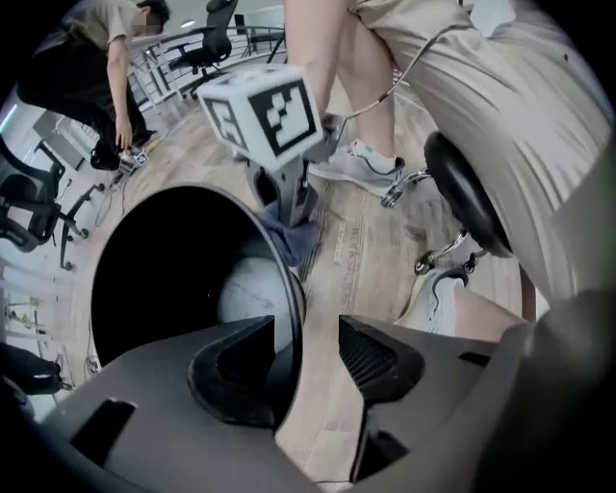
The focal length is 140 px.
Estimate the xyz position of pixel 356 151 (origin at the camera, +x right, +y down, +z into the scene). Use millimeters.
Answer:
(120, -240, 323)

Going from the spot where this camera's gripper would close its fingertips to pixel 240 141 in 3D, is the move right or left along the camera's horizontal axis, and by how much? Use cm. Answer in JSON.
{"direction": "left", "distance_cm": 6.4}

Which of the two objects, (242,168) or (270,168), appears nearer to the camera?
(270,168)

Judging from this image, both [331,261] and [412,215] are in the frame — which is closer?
[331,261]

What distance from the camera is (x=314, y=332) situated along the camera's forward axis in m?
0.283

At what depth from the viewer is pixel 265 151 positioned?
9.2 centimetres

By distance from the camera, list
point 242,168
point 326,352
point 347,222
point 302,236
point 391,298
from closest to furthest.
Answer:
1. point 302,236
2. point 326,352
3. point 391,298
4. point 347,222
5. point 242,168

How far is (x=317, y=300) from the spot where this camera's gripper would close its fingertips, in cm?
20.6

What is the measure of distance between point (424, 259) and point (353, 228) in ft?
0.649

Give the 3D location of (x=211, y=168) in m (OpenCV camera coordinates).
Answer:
(-0.352, -0.276, 0.428)

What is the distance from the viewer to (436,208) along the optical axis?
40.8cm

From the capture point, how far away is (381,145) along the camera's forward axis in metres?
0.294

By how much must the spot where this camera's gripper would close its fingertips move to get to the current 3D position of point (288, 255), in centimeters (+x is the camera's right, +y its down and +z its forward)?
(-4.0, -3.9, 10.6)

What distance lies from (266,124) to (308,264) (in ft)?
0.924

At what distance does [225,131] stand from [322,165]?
1.131 feet

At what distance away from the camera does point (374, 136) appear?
0.932ft

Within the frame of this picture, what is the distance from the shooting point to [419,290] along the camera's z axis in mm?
283

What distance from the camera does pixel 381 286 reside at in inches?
12.53

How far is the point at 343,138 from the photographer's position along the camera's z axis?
50.7cm

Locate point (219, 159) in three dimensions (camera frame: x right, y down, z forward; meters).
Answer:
(-0.334, -0.323, 0.445)

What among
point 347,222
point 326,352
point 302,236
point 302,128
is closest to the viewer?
point 302,128

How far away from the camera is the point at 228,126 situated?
0.285 feet

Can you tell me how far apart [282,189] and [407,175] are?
341 mm

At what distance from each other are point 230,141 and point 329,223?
29.1cm

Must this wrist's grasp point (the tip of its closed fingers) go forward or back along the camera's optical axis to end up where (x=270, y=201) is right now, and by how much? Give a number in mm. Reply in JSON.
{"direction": "forward", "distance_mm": 103}

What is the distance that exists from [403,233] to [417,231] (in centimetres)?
5.3

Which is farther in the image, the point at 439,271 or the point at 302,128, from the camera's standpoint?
the point at 439,271
